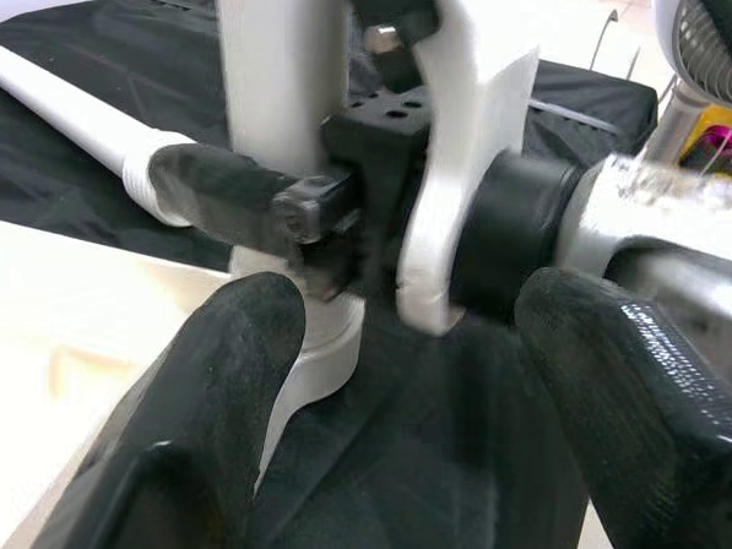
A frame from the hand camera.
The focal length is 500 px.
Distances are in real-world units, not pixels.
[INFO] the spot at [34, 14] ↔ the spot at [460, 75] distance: 55 cm
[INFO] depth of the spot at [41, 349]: 20 cm
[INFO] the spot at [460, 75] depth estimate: 10 cm
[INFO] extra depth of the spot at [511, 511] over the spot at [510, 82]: 6 cm
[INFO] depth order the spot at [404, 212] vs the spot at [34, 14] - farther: The spot at [34, 14]
